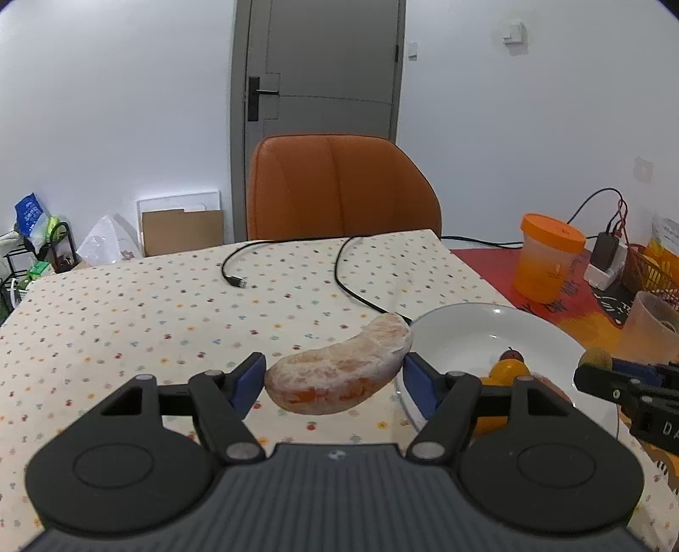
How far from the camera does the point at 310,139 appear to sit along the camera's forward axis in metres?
0.617

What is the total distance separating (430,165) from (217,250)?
1225 mm

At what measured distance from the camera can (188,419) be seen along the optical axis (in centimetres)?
20.3

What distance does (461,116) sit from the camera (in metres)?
1.086

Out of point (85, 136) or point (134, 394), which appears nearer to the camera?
point (134, 394)

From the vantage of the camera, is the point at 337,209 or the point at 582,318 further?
the point at 337,209

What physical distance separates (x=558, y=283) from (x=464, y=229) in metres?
0.892

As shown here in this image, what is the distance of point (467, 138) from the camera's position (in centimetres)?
109.0

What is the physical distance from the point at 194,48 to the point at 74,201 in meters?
1.026

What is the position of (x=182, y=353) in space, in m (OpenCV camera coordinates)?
(-0.142, 0.065, 0.264)

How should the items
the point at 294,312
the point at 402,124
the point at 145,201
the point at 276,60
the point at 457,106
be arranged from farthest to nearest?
1. the point at 402,124
2. the point at 145,201
3. the point at 276,60
4. the point at 457,106
5. the point at 294,312

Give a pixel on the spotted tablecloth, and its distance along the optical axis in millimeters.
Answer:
(127, 314), 304 millimeters

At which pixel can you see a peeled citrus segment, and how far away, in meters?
(340, 374), 0.126 meters

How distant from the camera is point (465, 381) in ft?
0.309

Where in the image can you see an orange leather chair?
[340, 186]

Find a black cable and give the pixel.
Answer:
(336, 271)

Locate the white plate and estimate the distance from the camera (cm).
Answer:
(463, 327), 28.3 cm

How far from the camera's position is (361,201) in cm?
68.3

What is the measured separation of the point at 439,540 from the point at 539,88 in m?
1.097

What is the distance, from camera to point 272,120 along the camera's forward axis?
1.406 m

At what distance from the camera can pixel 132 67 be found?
1.032 m

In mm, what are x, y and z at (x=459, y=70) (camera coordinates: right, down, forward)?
(509, -874, 1011)
